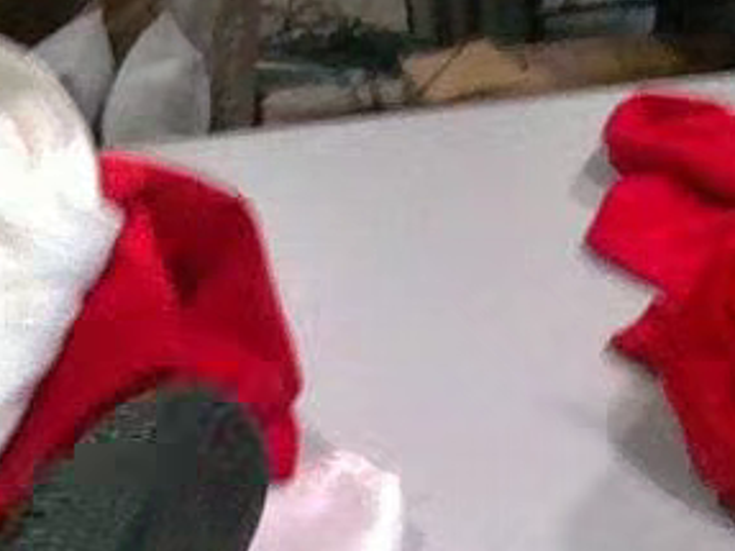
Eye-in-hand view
> For the surface at (618, 349) and the surface at (669, 126), whose distance to the camera is larger? Use a full sentence.
Between the surface at (669, 126) and the surface at (618, 349), the one that lies farther from the camera is the surface at (669, 126).
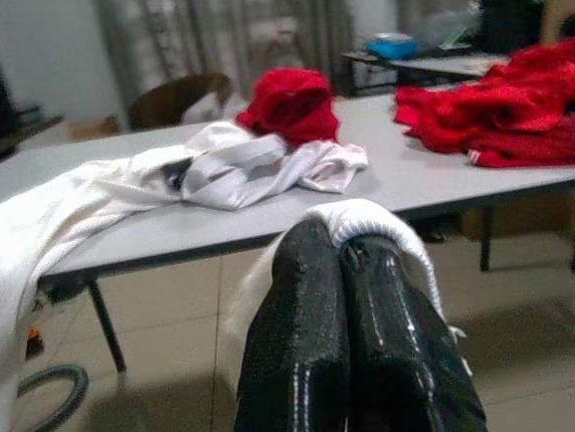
> For the surface at (365, 306) and the surface at (188, 248), whose distance to the camera is larger? Use a full sentence.
Between the surface at (188, 248) and the surface at (365, 306), the one that lies farther from the camera is the surface at (188, 248).
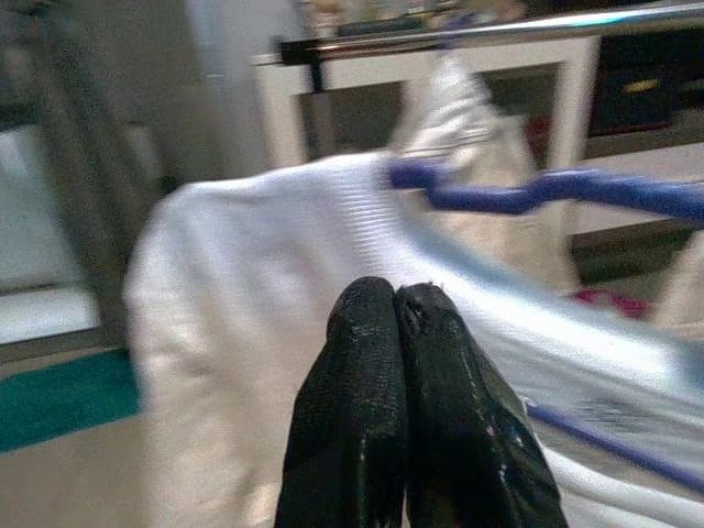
> For the surface at (672, 459) and the surface at (396, 341), whose distance to the camera is larger? Use a full sentence.
Between the surface at (396, 341) and the surface at (672, 459), the one that lies farther from the camera is the surface at (672, 459).
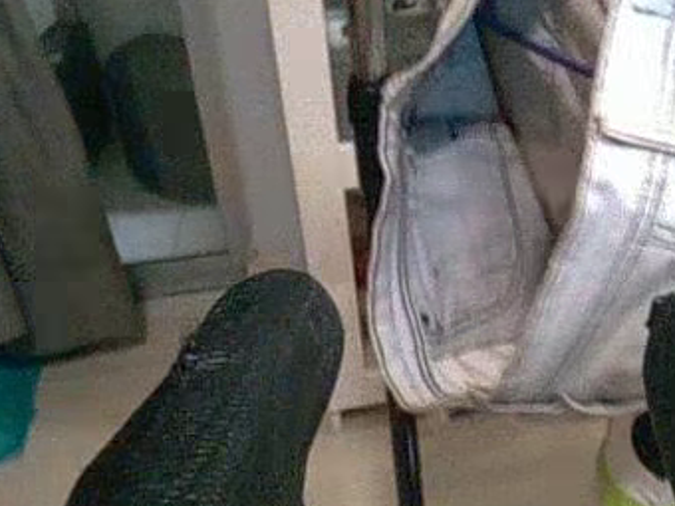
> For the surface at (531, 350) and the surface at (491, 243), whose distance to the camera is larger? Use a full sentence.
Between the surface at (491, 243) and the surface at (531, 350), the one that lies farther from the camera is the surface at (491, 243).
